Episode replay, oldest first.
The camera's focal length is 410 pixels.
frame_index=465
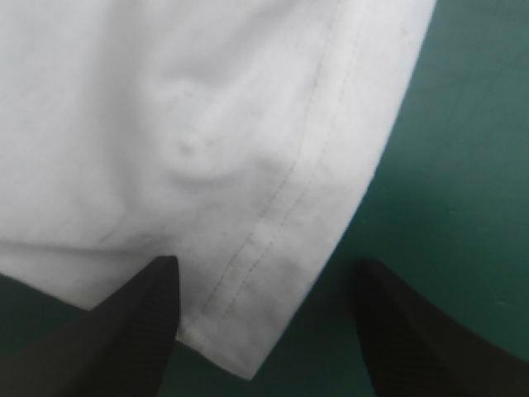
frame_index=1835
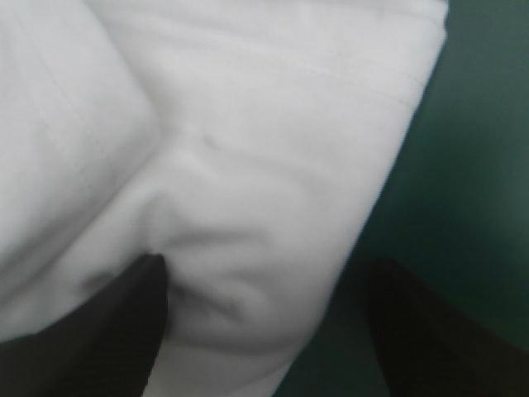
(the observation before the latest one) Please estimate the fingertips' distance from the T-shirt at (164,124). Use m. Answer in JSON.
{"value_m": 0.057}

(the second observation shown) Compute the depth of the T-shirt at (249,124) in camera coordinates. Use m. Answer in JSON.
{"value_m": 0.124}

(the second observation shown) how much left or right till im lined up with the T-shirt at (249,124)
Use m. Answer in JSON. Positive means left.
{"left_m": 0.006}

